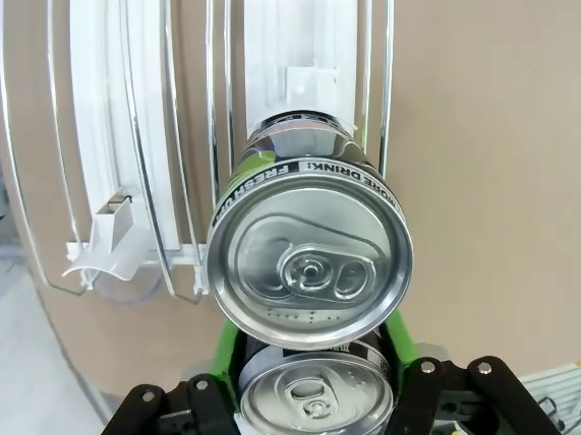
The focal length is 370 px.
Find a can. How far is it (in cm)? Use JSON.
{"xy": [310, 256], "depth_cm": 9.2}
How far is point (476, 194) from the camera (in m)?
0.244
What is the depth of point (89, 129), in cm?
21.7
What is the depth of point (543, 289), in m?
0.281
